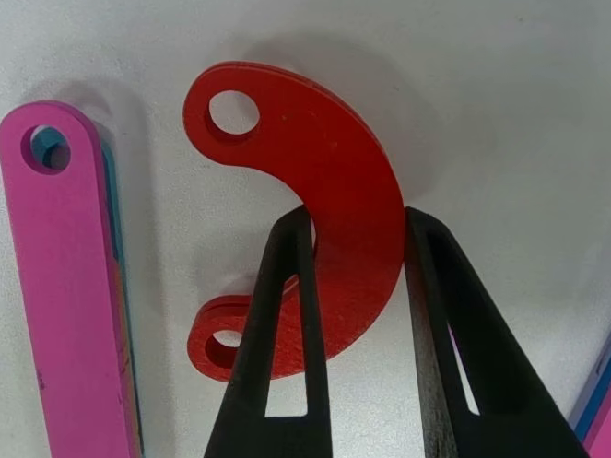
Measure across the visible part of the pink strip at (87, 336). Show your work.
Real size ~ 2.2 cm
Opposite edges: (31, 346), (128, 330)
Size in the image = sqrt((128 - 31)**2 + (346 - 330)**2) = 98 px
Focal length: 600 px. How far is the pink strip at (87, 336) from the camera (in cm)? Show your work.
Distance = focal length * real size / size in the image = 600 * 2.2 / 98 = 13.5 cm
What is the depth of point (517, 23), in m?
0.12
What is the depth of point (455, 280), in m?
0.10
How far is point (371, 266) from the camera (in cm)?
12.3
